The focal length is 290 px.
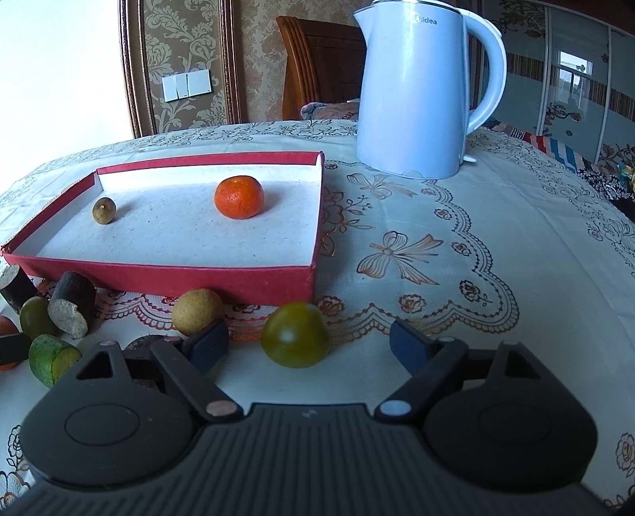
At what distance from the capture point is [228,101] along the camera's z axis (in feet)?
3.226

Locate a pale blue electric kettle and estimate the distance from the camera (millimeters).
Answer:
[425,91], 291 millimeters

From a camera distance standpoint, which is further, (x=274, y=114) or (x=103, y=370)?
(x=274, y=114)

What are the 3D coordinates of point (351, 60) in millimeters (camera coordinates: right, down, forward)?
(206, -911, 1197)

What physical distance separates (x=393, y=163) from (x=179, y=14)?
0.935 metres

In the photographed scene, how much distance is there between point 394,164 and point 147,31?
3.008ft

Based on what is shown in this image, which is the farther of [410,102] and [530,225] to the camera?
[410,102]

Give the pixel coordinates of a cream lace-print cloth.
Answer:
(457, 246)

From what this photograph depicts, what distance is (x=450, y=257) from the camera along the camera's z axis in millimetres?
213

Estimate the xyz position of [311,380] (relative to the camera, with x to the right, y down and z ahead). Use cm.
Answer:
(0.2, 6.6, 14.0)

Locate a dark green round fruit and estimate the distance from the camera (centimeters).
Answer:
[296,334], 13.3 centimeters

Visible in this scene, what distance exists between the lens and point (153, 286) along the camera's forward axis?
7.09 inches

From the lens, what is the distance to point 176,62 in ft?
2.555

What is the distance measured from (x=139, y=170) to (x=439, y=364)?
390mm

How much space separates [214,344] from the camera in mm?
117

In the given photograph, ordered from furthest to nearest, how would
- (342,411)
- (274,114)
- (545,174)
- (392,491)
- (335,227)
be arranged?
(274,114) > (545,174) > (335,227) > (342,411) > (392,491)

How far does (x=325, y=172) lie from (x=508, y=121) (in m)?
3.454

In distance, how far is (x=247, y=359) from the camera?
0.496 feet

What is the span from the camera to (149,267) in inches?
6.52

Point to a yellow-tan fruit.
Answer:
(197,310)

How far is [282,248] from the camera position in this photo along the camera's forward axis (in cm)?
22.7
